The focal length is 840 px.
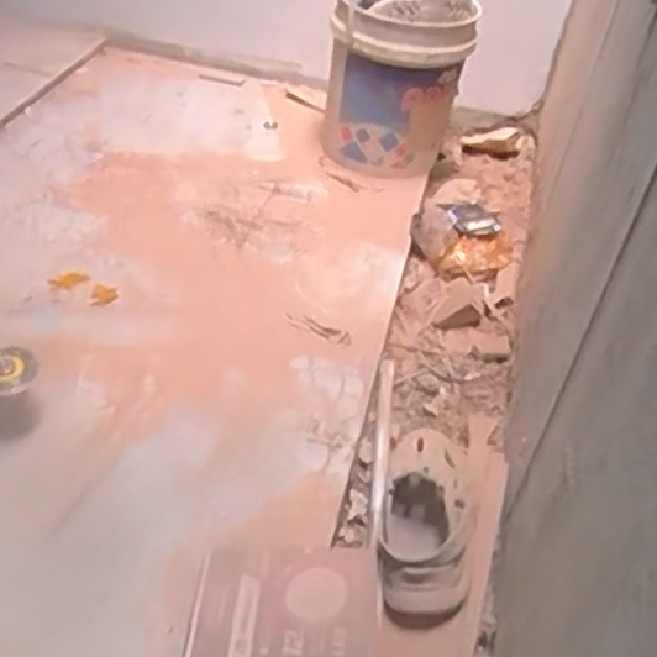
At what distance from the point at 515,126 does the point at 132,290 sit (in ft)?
3.247

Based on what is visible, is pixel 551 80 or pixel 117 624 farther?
pixel 551 80

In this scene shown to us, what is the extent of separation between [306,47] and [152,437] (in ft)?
3.952

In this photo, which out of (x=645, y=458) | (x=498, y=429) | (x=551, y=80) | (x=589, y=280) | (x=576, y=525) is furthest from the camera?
(x=551, y=80)

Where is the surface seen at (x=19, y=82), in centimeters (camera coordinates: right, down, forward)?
(-67.4, -53.5, 181.4)

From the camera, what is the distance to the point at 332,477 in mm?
1111

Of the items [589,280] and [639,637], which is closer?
[639,637]

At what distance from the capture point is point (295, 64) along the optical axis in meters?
2.006

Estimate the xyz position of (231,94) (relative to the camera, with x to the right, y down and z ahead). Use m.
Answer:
(-0.226, -0.537, 1.950)

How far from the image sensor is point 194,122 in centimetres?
190.3

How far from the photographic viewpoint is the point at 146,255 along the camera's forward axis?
4.749ft

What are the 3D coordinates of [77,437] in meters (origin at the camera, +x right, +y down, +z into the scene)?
(-0.330, 0.144, 1.083)

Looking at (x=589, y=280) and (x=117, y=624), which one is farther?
(x=589, y=280)

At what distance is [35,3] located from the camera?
192.3 cm

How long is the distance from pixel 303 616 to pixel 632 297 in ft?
1.542

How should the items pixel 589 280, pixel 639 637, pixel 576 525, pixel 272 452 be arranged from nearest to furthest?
1. pixel 639 637
2. pixel 576 525
3. pixel 589 280
4. pixel 272 452

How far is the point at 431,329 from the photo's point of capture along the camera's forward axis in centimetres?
143.2

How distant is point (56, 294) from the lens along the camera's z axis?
4.268 feet

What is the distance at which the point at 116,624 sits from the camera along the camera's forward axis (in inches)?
35.24

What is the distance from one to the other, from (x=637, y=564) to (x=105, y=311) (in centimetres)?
92.6

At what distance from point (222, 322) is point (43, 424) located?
0.341 m

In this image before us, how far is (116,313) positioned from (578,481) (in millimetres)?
782

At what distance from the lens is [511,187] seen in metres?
1.811
